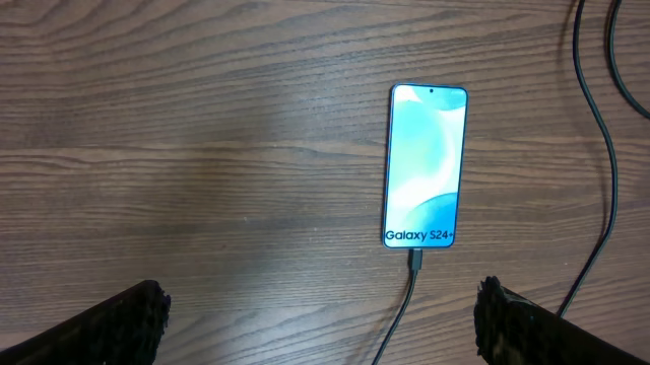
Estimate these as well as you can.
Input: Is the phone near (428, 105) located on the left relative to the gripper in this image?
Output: no
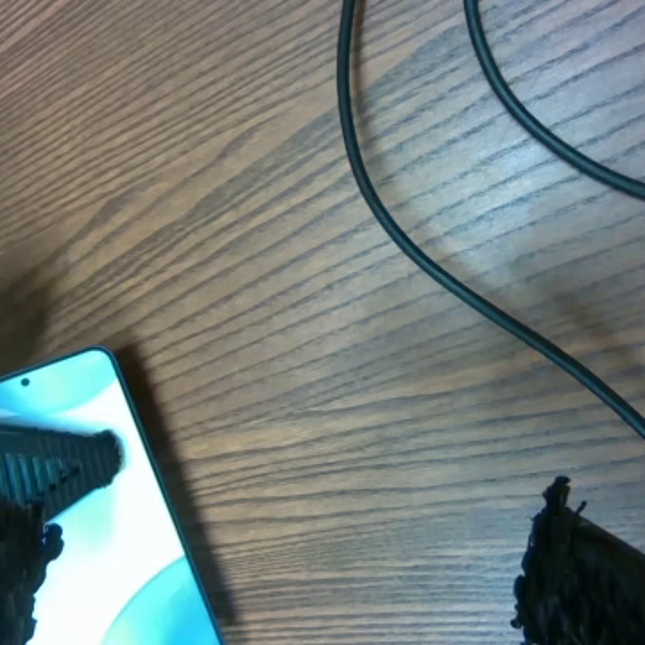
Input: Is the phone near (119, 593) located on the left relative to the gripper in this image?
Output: yes
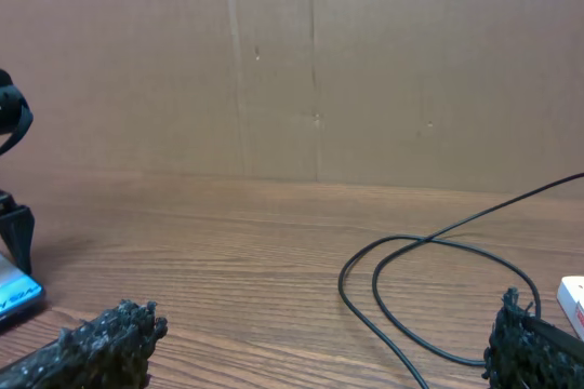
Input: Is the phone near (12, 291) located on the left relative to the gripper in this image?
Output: yes
